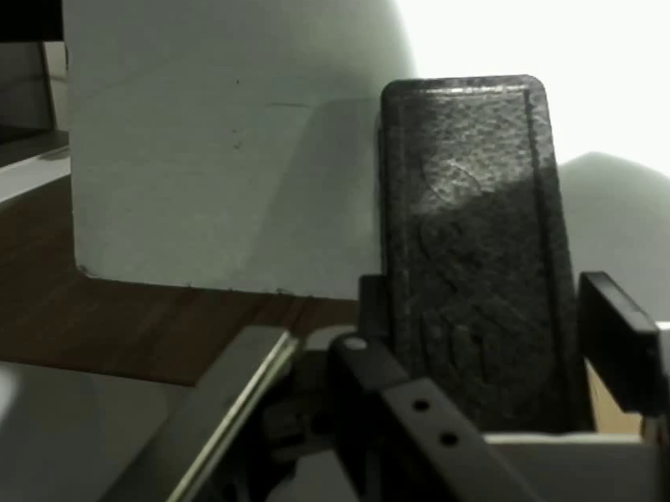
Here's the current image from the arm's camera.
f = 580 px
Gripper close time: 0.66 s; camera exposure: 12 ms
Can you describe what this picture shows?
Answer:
A dark, rounded rectangular block with a faint embossed pattern sits between the black jaws of a gripper, with a pale board and a brown wood-like surface beside it.
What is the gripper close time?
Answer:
0.66 s
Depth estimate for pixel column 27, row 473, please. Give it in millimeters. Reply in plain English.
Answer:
About 364mm from the camera.
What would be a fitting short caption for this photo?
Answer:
Gripper around a dark block
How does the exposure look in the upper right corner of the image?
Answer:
Overexposed, washed out to white
